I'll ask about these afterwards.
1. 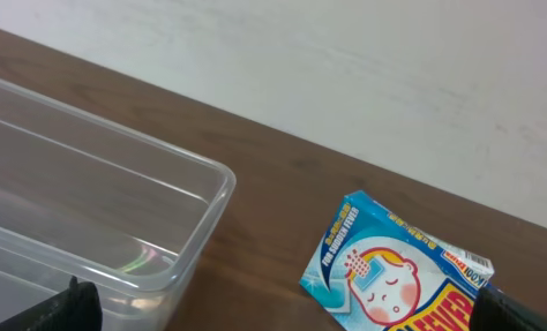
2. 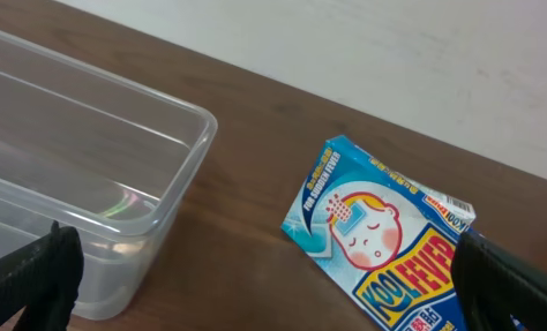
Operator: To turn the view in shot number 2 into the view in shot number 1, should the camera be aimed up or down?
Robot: up
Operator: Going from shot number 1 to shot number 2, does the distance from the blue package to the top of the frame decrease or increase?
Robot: decrease
